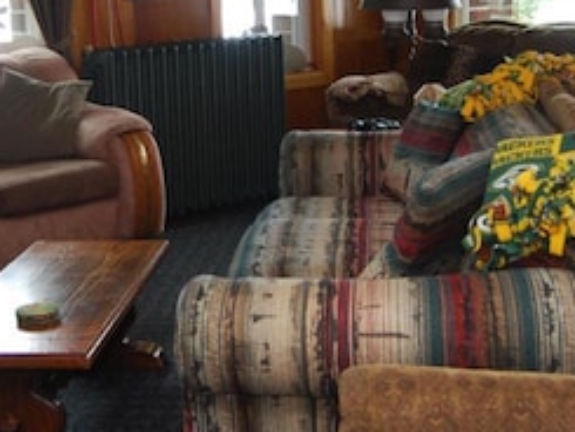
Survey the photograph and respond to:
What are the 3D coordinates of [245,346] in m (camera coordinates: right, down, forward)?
(-0.09, 0.26, 2.48)

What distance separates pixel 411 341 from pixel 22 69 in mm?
3835

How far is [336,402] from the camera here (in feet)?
8.36

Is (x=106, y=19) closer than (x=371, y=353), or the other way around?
(x=371, y=353)

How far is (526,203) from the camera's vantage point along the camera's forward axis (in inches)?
101

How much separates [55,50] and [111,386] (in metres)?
2.65

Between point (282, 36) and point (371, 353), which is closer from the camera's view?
point (371, 353)

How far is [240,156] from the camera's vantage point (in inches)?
262

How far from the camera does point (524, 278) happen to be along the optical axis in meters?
2.49

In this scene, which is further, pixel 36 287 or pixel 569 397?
pixel 36 287

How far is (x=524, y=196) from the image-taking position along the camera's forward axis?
2.58 metres

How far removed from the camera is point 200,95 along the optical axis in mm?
6464

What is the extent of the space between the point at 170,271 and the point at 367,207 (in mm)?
1416

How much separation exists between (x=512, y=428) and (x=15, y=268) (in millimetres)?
2166

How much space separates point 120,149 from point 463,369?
3.31m

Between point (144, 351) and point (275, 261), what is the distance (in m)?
0.84

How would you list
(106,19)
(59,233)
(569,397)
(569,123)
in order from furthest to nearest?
(106,19) → (59,233) → (569,123) → (569,397)

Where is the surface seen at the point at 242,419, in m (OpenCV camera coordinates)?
(-0.10, 0.44, 2.63)

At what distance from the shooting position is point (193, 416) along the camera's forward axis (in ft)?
8.67

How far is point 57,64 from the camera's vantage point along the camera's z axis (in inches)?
233

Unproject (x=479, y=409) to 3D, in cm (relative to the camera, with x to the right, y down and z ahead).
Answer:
(35, 35, 222)

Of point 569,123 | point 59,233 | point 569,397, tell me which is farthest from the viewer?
point 59,233

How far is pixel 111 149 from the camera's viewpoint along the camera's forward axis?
17.8 ft
